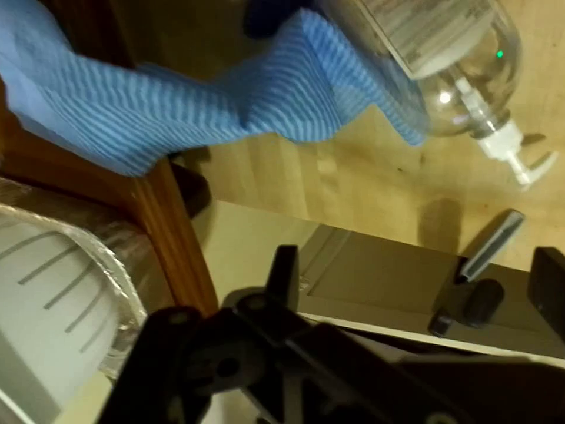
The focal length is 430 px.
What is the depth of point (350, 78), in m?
0.36
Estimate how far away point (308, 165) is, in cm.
49.4
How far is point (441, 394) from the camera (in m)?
0.08
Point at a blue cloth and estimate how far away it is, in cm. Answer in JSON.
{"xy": [186, 112], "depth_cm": 27.5}
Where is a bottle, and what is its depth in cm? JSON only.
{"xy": [458, 59], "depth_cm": 28.4}
